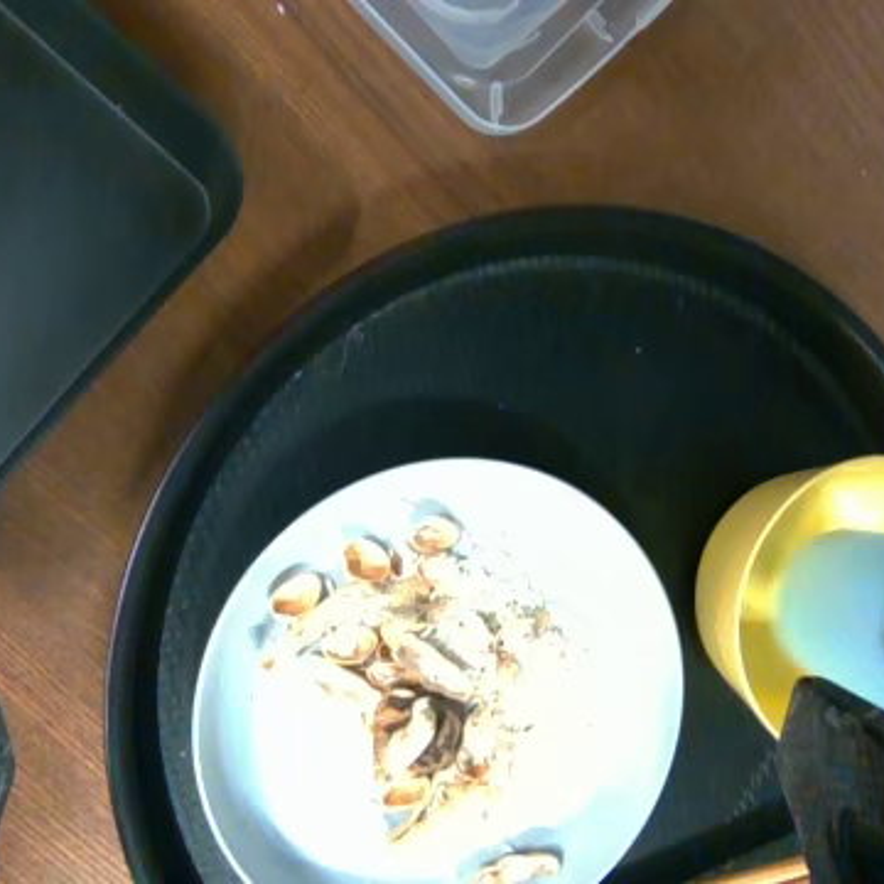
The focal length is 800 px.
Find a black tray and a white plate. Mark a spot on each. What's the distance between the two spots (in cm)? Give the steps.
Black tray: at (593, 345), depth ≈ 31.8 cm
White plate: at (283, 769), depth ≈ 29.7 cm
Gap in the image plane ≈ 20.1 cm
Depth gap = 31.8 - 29.7 = 2.1 cm
Straight-line distance = √(gap in the image plane² + depth gap²) = √(20.1² + 2.1²) = 20.2 cm
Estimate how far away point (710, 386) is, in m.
0.33
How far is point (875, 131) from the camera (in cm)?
34.8
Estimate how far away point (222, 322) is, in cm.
28.7
